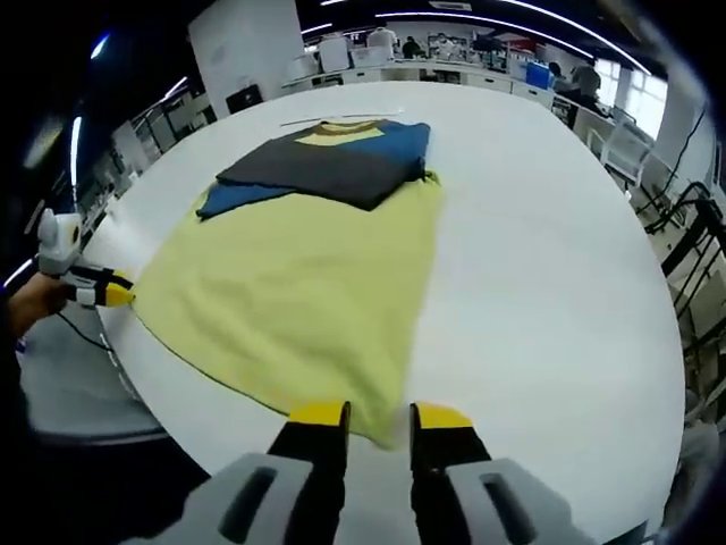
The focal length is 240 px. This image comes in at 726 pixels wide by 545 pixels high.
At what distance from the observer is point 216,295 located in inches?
6.87

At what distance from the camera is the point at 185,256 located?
21.6 cm

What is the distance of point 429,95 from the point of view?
48.6 cm

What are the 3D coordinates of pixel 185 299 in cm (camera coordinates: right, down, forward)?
(-18.4, 0.7, 17.8)

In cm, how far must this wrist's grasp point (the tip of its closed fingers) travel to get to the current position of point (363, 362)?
2.4

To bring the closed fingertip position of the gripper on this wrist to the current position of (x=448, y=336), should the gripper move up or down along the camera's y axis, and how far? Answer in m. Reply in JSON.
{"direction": "up", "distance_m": 0.029}

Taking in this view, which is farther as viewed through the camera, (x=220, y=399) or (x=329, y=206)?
(x=329, y=206)

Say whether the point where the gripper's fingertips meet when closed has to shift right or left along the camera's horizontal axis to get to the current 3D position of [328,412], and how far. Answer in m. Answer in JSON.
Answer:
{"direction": "left", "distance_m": 0.032}

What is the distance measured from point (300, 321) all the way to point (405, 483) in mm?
118

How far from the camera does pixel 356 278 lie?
16.6cm

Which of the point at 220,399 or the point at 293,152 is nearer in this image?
the point at 220,399

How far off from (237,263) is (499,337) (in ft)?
0.715

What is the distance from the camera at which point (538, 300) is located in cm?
14.0

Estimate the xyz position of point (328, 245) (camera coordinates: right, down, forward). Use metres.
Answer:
(-0.038, -0.037, 0.188)

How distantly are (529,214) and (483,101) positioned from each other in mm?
556

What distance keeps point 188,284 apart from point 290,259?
122 mm

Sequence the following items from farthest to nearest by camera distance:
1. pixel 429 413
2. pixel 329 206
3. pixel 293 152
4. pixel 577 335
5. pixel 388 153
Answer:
pixel 293 152
pixel 388 153
pixel 329 206
pixel 577 335
pixel 429 413

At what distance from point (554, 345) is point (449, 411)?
91mm

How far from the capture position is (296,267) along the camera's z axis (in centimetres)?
17.9

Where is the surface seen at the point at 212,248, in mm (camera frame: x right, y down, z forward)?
(-176, -47, 212)

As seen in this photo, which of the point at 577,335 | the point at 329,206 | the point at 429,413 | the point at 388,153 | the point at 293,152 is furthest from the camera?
the point at 293,152

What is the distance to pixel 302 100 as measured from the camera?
646mm

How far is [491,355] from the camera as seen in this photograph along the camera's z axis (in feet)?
0.413

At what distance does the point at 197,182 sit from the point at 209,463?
49.2cm

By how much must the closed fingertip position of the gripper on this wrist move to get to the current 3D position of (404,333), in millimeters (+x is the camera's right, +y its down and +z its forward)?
(6, -31, 13)

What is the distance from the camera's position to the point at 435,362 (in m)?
0.129
